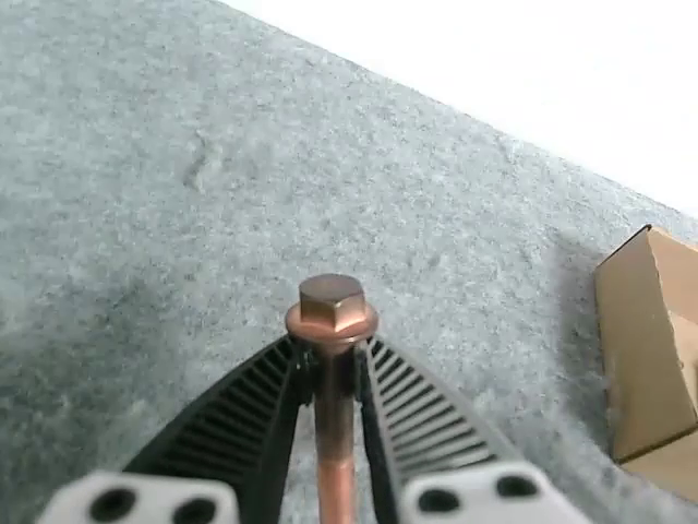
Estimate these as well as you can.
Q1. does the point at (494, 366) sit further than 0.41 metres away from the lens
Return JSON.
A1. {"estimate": false}

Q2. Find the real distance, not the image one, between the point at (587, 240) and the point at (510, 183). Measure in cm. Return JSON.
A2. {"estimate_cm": 7}

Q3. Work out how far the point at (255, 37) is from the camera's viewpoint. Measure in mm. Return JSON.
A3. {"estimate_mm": 382}

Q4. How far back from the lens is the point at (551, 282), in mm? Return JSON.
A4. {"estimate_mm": 321}

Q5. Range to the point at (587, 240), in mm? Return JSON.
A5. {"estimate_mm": 371}

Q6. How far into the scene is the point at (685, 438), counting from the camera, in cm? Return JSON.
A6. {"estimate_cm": 21}

